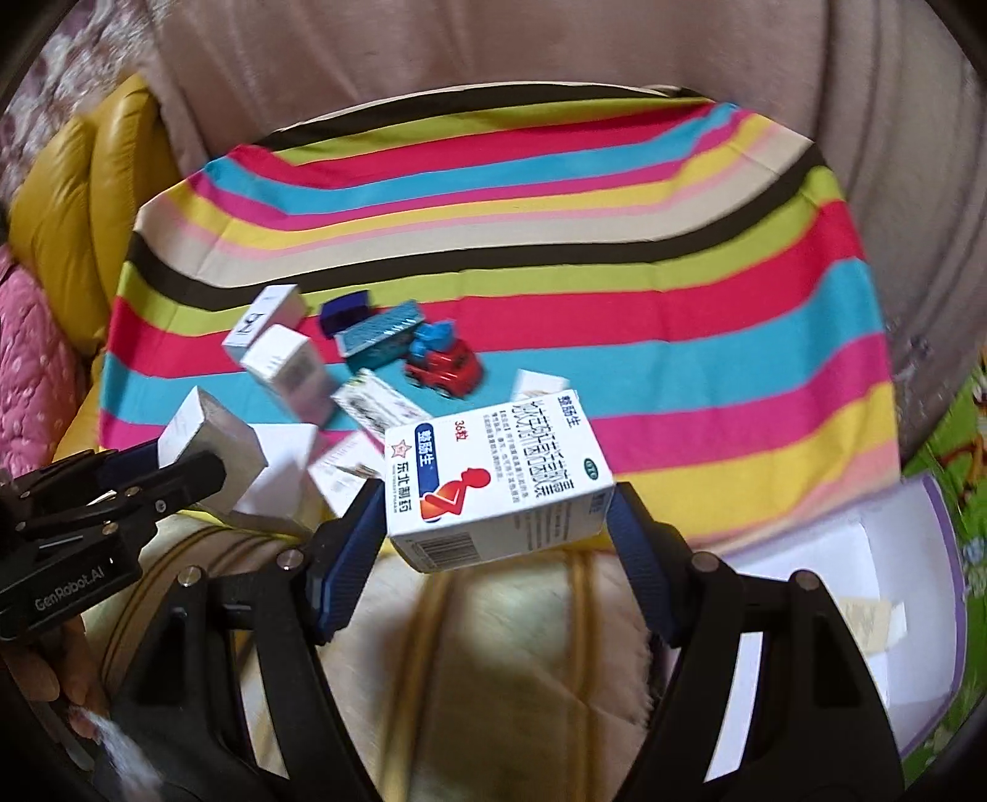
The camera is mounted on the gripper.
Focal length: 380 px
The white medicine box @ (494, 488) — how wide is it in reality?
6.5 cm
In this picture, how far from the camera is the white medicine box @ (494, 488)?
10.3 cm
